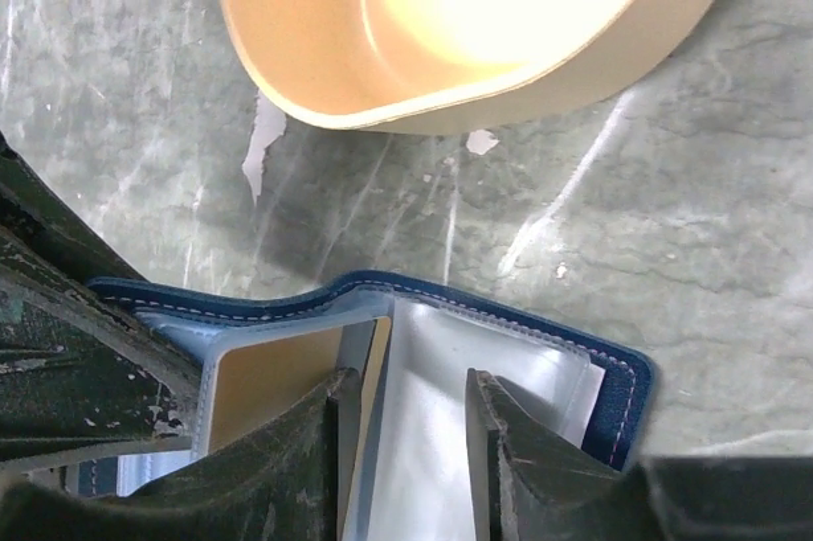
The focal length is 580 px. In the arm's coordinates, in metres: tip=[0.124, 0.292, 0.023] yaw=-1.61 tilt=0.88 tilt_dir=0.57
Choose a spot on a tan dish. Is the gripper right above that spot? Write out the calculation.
Tan dish: pixel (425, 66)
Going straight down, the gripper lands at: (442, 374)
Gap right in the image ≈ -0.004 m
Gap up in the image ≈ 0.081 m
Image right, in the arm's axes = (cos(yaw), sin(yaw)) = (cos(-1.61), sin(-1.61)) = (-0.039, -0.999)
Image up, in the arm's axes = (-sin(yaw), cos(yaw)) = (0.999, -0.039)
Move = gap right × image right + gap up × image up = -0.004 × (-0.039, -0.999) + 0.081 × (0.999, -0.039) = (0.081, 0.001) m
New position = tip + move = (0.124, 0.292) + (0.081, 0.001) = (0.205, 0.293) m
Length of the move = √(0.081² + 0.001²) = 0.081 m
Lined up (within 0.02 m)? 0.081 ≥ 0.02, so no
